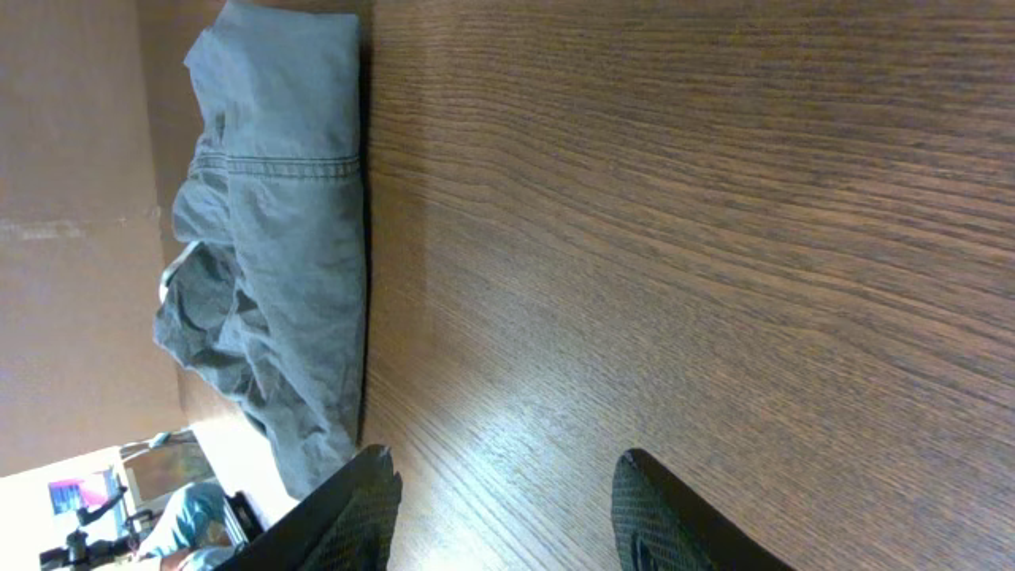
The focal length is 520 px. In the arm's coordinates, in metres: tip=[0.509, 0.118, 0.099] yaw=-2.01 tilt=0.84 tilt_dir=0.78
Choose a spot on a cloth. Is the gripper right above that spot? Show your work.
Cloth: pixel (262, 227)
Where the gripper would land: (738, 355)
Gap right in the picture ≈ -0.260 m
Gap up in the picture ≈ 0.031 m
Picture right, in the arm's axes = (cos(yaw), sin(yaw)) = (cos(-2.01), sin(-2.01)) = (-0.425, -0.905)
Picture up, in the arm's axes = (-sin(yaw), cos(yaw)) = (0.905, -0.425)
Move = gap right × picture right + gap up × picture up = -0.260 × (-0.425, -0.905) + 0.031 × (0.905, -0.425) = (0.139, 0.222) m
New position = tip + move = (0.509, 0.118) + (0.139, 0.222) = (0.648, 0.340) m
Distance to move = √(0.139² + 0.222²) = 0.262 m
Lined up (within 0.02 m)? 0.262 ≥ 0.02, so no
